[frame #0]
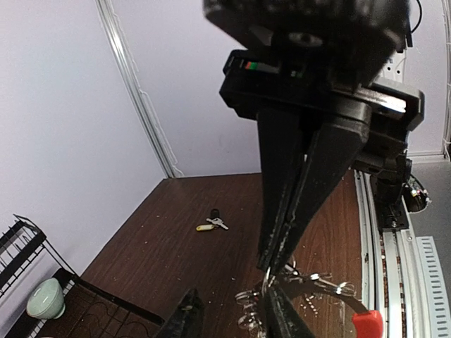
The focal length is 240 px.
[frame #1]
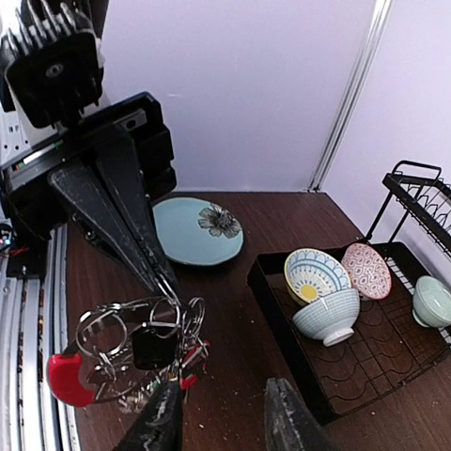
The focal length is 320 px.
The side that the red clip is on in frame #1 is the left.
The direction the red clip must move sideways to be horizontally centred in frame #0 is left.
